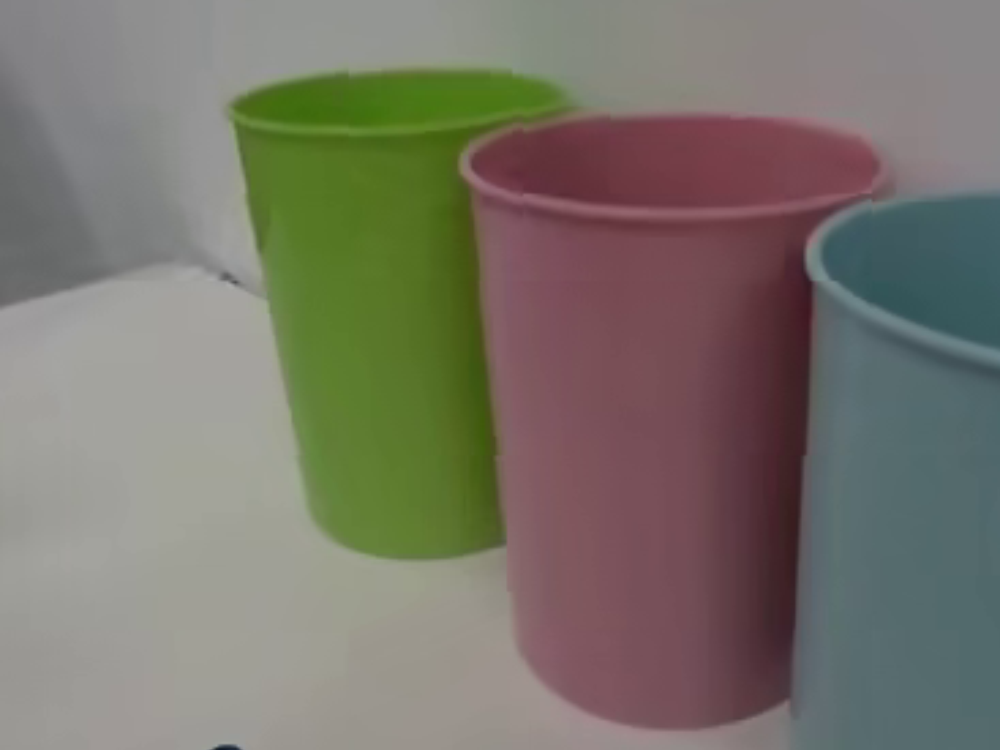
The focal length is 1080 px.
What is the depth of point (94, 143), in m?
1.056
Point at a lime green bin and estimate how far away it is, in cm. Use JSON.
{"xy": [361, 222], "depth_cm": 47.2}
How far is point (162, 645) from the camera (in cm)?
50.1
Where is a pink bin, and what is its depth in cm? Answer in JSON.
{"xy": [647, 331], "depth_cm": 36.4}
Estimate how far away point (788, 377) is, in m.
0.379
